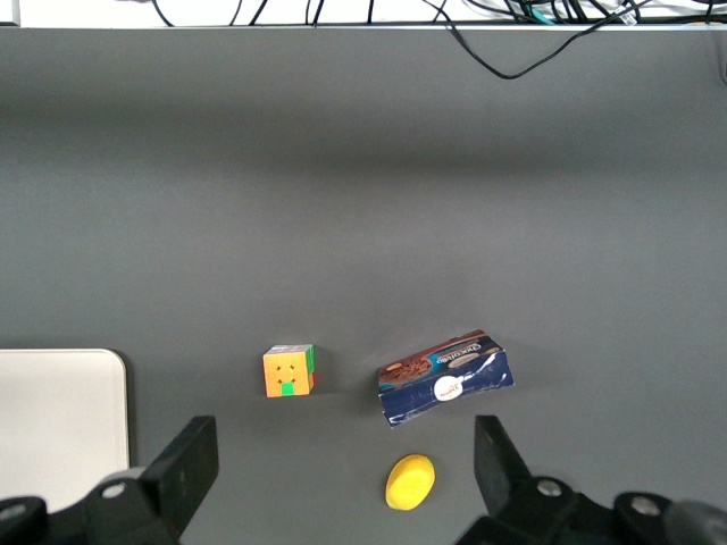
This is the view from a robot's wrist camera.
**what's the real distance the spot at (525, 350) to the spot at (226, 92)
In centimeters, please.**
54 cm

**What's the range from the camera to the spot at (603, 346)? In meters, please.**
0.63 m

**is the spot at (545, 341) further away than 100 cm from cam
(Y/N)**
N

